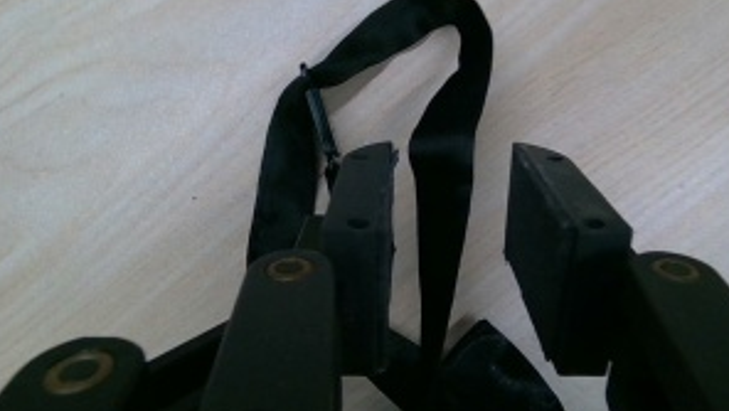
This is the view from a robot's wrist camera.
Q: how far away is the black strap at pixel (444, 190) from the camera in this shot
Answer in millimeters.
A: 114 mm
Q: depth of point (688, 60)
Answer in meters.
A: 0.130 m
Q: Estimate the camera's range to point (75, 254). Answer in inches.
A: 5.6 in
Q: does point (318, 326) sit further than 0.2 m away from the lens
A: No
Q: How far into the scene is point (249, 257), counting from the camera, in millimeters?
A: 134 mm
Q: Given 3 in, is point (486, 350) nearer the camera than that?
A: No
